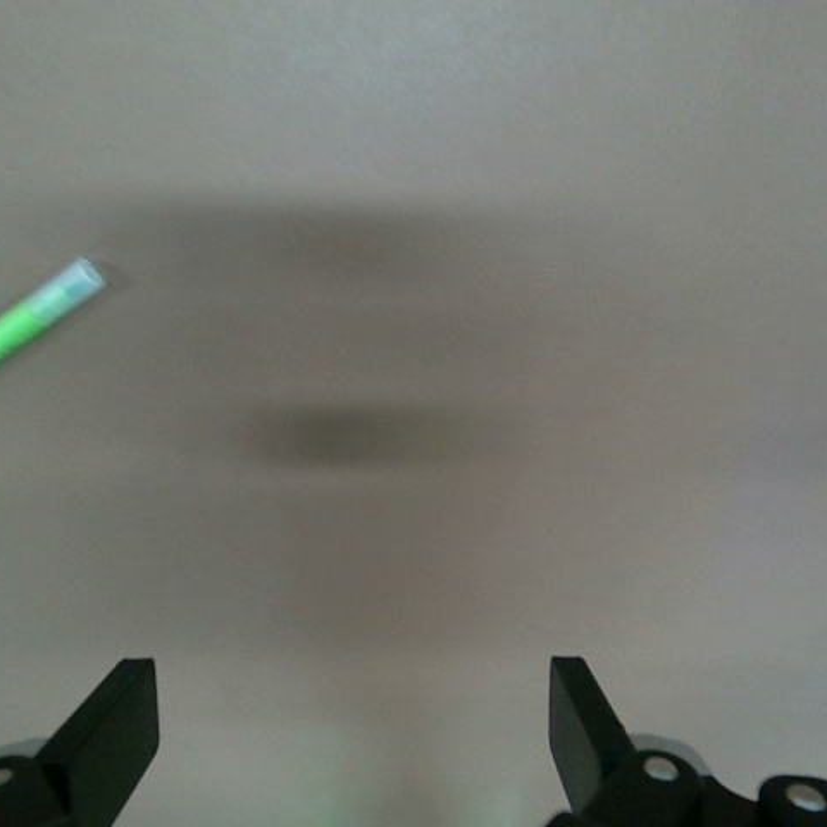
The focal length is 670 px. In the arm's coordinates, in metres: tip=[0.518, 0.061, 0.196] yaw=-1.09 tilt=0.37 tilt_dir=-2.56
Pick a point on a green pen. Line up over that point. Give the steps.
Green pen: pixel (78, 283)
Spot straight below the gripper: (359, 369)
Offset right in the image: about -0.130 m
Offset up in the image: about 0.051 m
Image right, in the arm's axes = (cos(yaw), sin(yaw)) = (cos(-1.09), sin(-1.09)) = (0.462, -0.887)
Image up, in the arm's axes = (-sin(yaw), cos(yaw)) = (0.887, 0.462)
Move = offset right * image right + offset up * image up = -0.130 * (0.462, -0.887) + 0.051 * (0.887, 0.462) = (-0.015, 0.139) m
New position = tip + move = (0.518, 0.061) + (-0.015, 0.139) = (0.503, 0.200) m
Length of the move = sqrt((-0.015)^2 + 0.139^2) = 0.140 m
Lined up before moving (within 0.02 m)? 0.140 >= 0.02, so no
